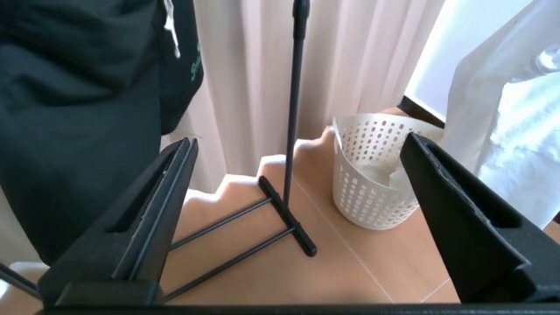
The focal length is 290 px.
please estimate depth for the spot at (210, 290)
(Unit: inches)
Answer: Approximately 39.0 inches.
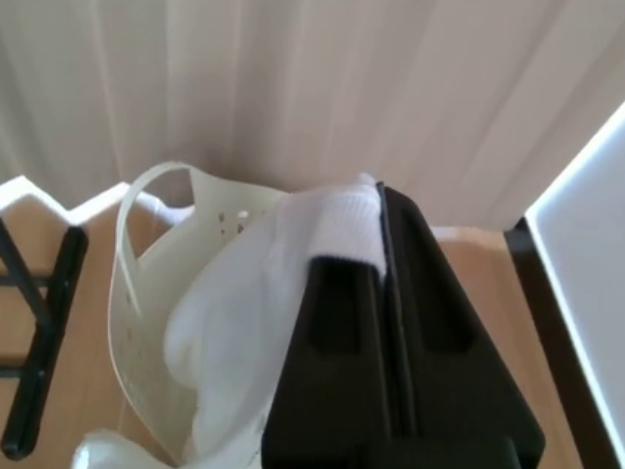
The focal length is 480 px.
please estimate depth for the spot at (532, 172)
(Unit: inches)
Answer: Approximately 39.0 inches.
